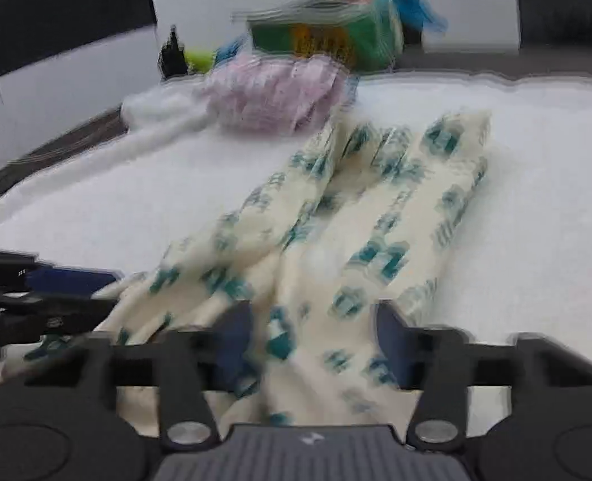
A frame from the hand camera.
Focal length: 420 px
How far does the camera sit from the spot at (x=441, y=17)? Around 214.6 centimeters
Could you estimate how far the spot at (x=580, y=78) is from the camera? Around 53.7 centimeters
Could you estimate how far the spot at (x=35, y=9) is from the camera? Around 164.1 centimeters
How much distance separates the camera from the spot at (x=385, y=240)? Around 22.0 centimeters
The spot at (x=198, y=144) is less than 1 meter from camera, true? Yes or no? Yes
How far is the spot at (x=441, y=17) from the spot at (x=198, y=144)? Around 224.9 centimeters
